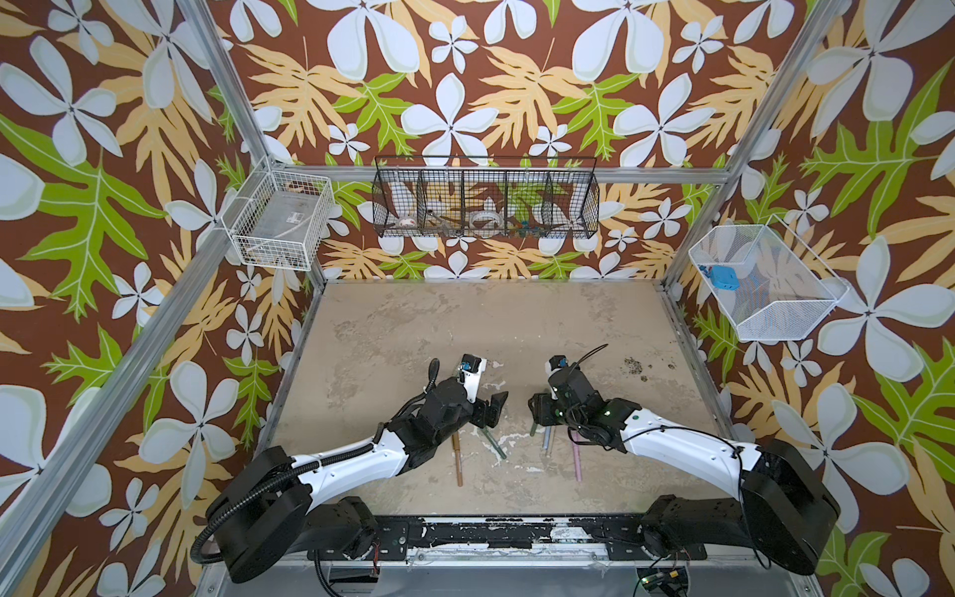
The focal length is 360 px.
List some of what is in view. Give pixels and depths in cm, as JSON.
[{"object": "blue object in basket", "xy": [723, 278], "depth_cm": 86.7}]
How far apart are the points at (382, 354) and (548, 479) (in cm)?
55.4
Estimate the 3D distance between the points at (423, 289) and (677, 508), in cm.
88.9
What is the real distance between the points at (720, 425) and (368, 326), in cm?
100.5
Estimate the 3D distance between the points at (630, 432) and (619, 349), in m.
0.529
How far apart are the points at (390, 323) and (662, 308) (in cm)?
86.2
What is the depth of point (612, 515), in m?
0.799
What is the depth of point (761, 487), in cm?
42.3
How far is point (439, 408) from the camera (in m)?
0.604
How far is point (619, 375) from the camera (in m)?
1.007
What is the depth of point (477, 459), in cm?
86.5
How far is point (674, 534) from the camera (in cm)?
62.2
